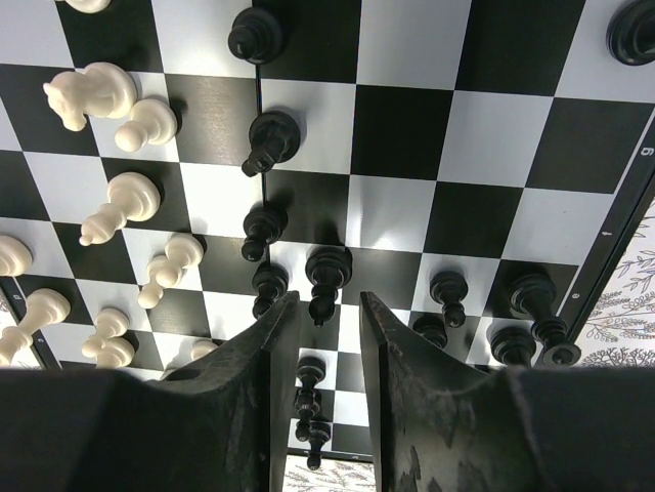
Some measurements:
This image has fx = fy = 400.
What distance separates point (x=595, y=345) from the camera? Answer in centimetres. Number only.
20.6
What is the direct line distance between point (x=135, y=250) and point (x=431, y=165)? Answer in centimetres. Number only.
13.1
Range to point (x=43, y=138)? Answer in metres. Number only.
0.151
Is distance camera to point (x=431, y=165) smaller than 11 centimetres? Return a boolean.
false
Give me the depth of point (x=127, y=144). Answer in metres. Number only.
0.124
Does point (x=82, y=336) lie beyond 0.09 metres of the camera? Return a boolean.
true
